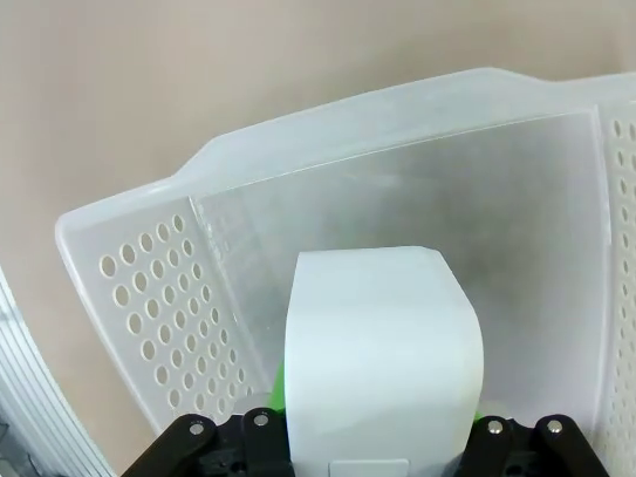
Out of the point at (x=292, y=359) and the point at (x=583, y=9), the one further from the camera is the point at (x=583, y=9).
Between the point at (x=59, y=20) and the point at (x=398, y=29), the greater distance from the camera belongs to the point at (x=59, y=20).
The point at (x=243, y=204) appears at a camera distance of 7.6 inches.
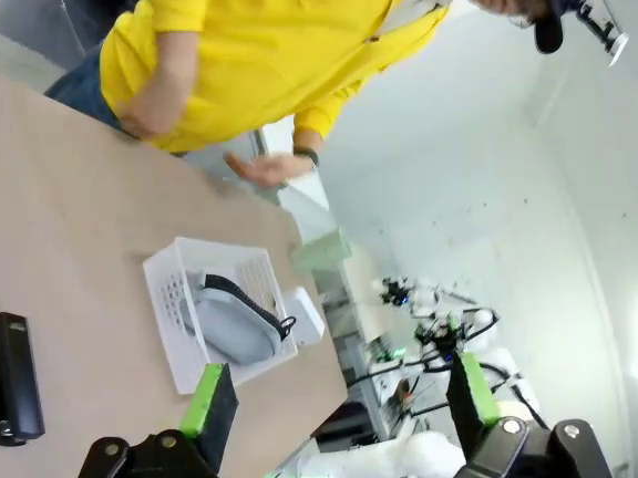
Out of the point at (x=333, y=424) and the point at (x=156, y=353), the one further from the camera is the point at (x=333, y=424).
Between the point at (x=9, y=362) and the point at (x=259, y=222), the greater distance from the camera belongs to the point at (x=259, y=222).
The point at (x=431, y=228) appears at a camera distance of 111.4 inches.
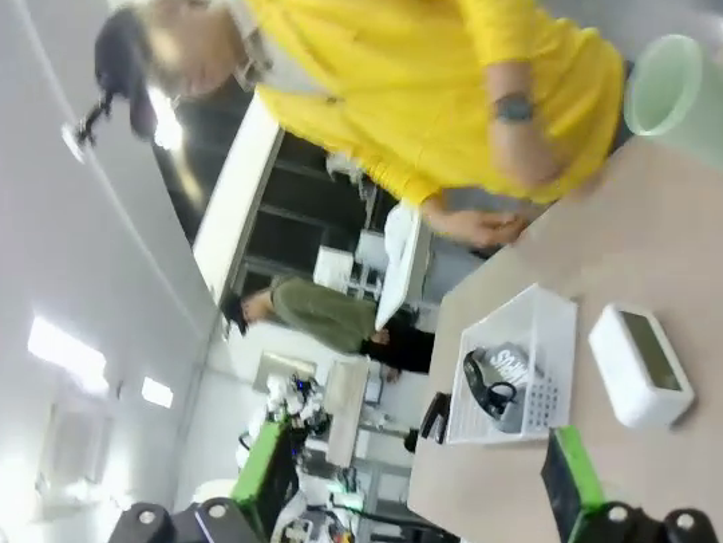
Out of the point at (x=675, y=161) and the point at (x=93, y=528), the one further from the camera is the point at (x=93, y=528).
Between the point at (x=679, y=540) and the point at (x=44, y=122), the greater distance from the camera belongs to the point at (x=44, y=122).
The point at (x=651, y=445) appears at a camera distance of 16.2 inches.
